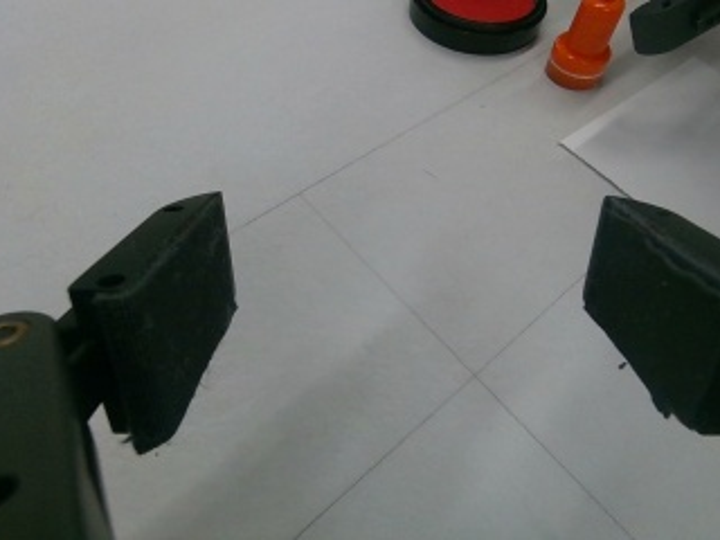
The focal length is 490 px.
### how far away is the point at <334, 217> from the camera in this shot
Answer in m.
Around 0.18 m.

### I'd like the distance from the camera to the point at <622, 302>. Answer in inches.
About 4 in from the camera.

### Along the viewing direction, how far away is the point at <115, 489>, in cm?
It's roughly 13 cm from the lens.

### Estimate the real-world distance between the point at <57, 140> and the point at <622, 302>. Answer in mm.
Looks like 202 mm.

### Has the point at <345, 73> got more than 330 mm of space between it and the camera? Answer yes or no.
No.

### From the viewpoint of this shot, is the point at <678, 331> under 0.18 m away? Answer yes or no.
Yes.

